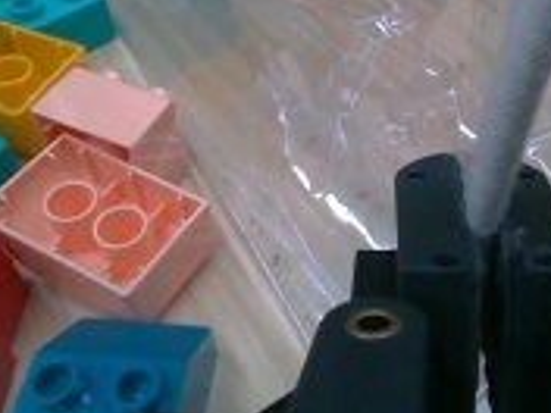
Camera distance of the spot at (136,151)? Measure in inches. 7.4 in
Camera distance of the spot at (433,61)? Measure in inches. 9.6 in
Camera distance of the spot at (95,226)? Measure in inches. 7.1 in
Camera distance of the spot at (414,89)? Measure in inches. 9.3 in
